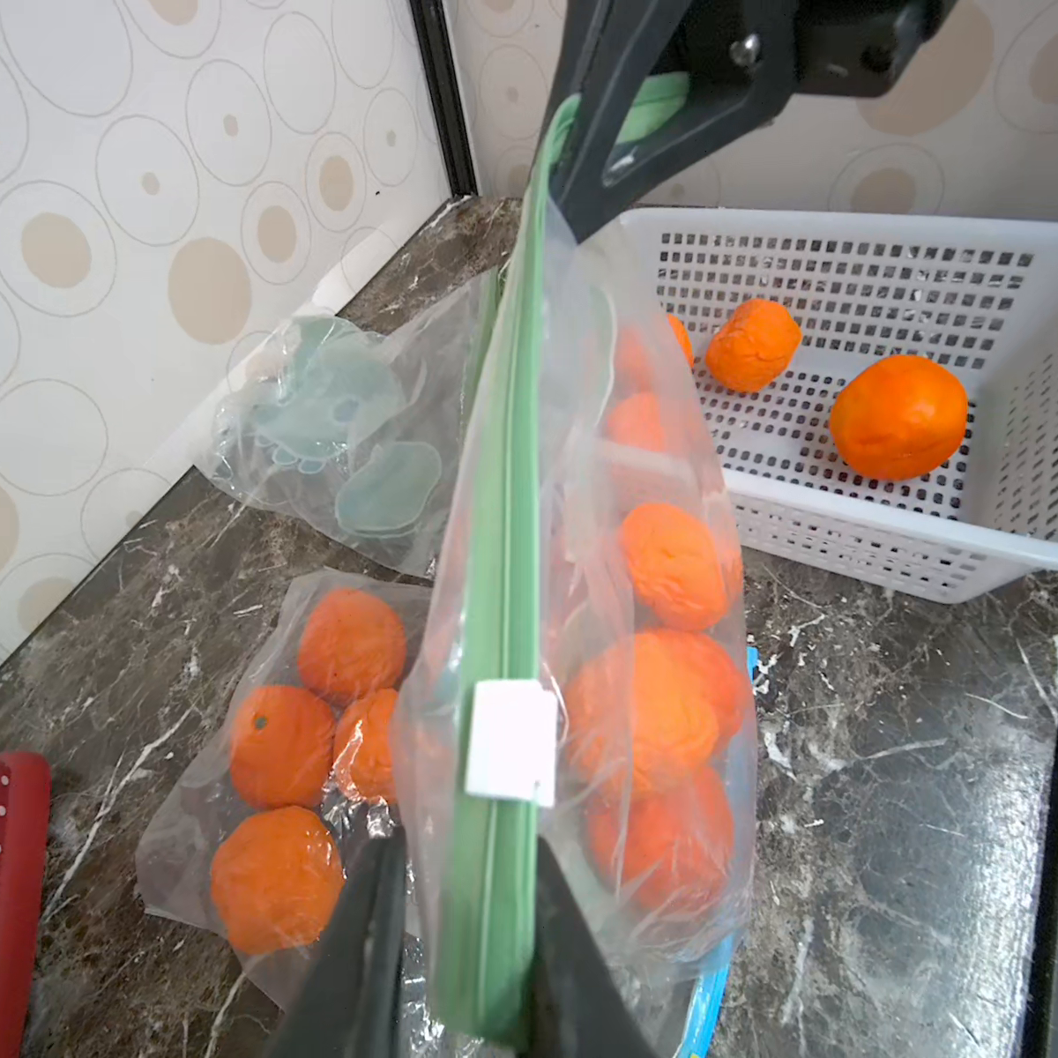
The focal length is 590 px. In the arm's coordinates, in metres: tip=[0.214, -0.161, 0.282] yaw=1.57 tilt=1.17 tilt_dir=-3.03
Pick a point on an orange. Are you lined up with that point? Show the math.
Orange: pixel (276, 872)
Spot straight below the gripper: (454, 861)
Offset right in the picture ≈ -0.160 m
Offset up in the picture ≈ 0.046 m
Picture right, in the arm's axes = (cos(yaw), sin(yaw)) = (cos(1.57), sin(1.57)) = (0.001, 1.000)
Picture up, in the arm's axes = (-sin(yaw), cos(yaw)) = (-1.000, 0.001)
Move = offset right × picture right + offset up × picture up = -0.160 × (0.001, 1.000) + 0.046 × (-1.000, 0.001) = (-0.046, -0.160) m
Goal = tip + move = (0.214, -0.161) + (-0.046, -0.160) = (0.168, -0.321) m
Length of the move = √((-0.046)² + (-0.160)²) = 0.166 m
Lined up (within 0.02 m)? 0.166 ≥ 0.02, so no
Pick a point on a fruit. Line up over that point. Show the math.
Fruit: pixel (352, 651)
Spot straight below the gripper: (454, 861)
Offset right in the picture ≈ -0.125 m
Offset up in the picture ≈ 0.161 m
Picture right, in the arm's axes = (cos(yaw), sin(yaw)) = (cos(1.57), sin(1.57)) = (0.001, 1.000)
Picture up, in the arm's axes = (-sin(yaw), cos(yaw)) = (-1.000, 0.001)
Move = offset right × picture right + offset up × picture up = -0.125 × (0.001, 1.000) + 0.161 × (-1.000, 0.001) = (-0.161, -0.125) m
Goal = tip + move = (0.214, -0.161) + (-0.161, -0.125) = (0.053, -0.286) m
Length of the move = √((-0.161)² + (-0.125)²) = 0.204 m
Lined up before the move (within 0.02 m)? 0.204 ≥ 0.02, so no
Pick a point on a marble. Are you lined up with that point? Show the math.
Marble: pixel (911, 696)
Spot straight below the gripper: (454, 861)
Offset right in the picture ≈ 0.198 m
Offset up in the picture ≈ 0.124 m
Picture right, in the arm's axes = (cos(yaw), sin(yaw)) = (cos(1.57), sin(1.57)) = (0.001, 1.000)
Picture up, in the arm's axes = (-sin(yaw), cos(yaw)) = (-1.000, 0.001)
Move = offset right × picture right + offset up × picture up = 0.198 × (0.001, 1.000) + 0.124 × (-1.000, 0.001) = (-0.124, 0.198) m
Goal = tip + move = (0.214, -0.161) + (-0.124, 0.198) = (0.090, 0.037) m
Length of the move = √((-0.124)² + 0.198²) = 0.234 m
Lined up (within 0.02 m)? 0.234 ≥ 0.02, so no
